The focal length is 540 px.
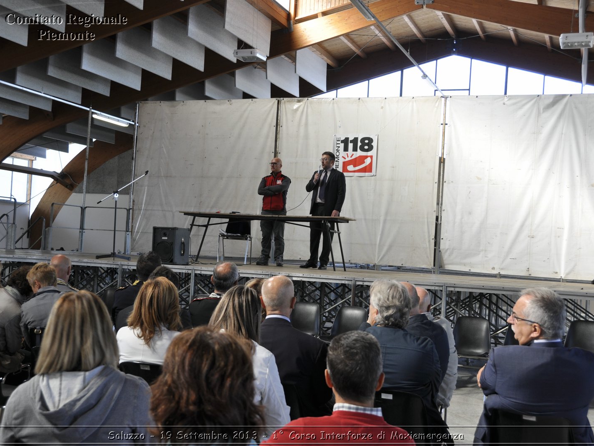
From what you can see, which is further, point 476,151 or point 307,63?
point 307,63

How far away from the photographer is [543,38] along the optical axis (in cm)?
1223

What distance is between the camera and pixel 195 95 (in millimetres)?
13010

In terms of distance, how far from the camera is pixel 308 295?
9.27 m

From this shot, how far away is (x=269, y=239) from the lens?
26.3 ft

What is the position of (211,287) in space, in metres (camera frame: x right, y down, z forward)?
(-1.78, 1.33, 11.27)

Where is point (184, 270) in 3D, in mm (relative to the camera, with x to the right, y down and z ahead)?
(-1482, 625, 7133)

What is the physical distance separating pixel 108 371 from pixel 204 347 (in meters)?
0.42

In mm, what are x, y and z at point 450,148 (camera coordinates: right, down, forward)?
(2317, -1128, 8249)

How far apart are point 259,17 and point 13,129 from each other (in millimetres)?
7304

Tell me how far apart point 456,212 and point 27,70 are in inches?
325

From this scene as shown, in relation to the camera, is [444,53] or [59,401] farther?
[444,53]

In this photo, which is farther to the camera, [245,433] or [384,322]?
[384,322]

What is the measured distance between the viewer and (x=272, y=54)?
36.4 ft

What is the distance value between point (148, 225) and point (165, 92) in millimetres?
4185

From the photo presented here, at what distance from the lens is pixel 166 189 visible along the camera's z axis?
9723mm

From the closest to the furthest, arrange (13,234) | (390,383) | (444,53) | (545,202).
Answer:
1. (390,383)
2. (545,202)
3. (13,234)
4. (444,53)

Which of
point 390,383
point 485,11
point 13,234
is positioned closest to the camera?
point 390,383

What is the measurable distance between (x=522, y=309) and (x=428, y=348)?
46 centimetres

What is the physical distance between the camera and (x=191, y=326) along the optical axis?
131 inches

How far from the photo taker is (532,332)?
2.40 m

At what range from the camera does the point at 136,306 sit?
2595mm

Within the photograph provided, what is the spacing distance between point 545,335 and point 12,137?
13.9 meters
